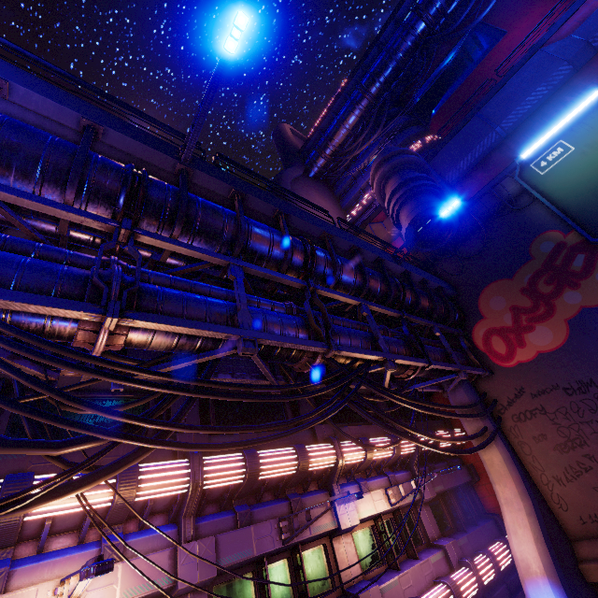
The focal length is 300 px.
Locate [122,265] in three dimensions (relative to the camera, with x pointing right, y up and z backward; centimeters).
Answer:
(-393, 74, -667)

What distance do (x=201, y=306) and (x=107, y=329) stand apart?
1.84 meters

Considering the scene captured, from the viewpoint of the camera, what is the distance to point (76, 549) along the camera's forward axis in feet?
20.1

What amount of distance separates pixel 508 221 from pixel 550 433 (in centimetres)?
986

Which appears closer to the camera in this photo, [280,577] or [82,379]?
[82,379]

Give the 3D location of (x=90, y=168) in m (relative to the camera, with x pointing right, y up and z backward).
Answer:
(-4.14, 2.59, -5.93)

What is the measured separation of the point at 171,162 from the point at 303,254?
425 cm

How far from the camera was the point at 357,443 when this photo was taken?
8.80 meters

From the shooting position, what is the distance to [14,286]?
454 cm

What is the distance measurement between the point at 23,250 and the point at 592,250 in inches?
738

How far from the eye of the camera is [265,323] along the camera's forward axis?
727 centimetres

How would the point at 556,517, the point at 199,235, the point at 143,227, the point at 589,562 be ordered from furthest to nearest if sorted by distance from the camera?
the point at 556,517
the point at 589,562
the point at 199,235
the point at 143,227

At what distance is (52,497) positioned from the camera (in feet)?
12.8

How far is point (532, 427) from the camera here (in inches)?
503

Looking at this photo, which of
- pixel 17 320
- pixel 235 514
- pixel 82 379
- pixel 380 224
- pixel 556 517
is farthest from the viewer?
pixel 380 224

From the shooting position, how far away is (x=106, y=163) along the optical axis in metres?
6.21

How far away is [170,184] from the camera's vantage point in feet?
23.9

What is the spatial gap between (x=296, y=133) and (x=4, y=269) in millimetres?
52224

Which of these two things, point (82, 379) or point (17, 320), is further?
point (82, 379)

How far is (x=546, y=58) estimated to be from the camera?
16750 mm

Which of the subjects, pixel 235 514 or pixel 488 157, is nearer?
pixel 235 514

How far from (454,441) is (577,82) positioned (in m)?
19.6

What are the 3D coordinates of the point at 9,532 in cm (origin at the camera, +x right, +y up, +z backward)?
(-525, -423, -543)
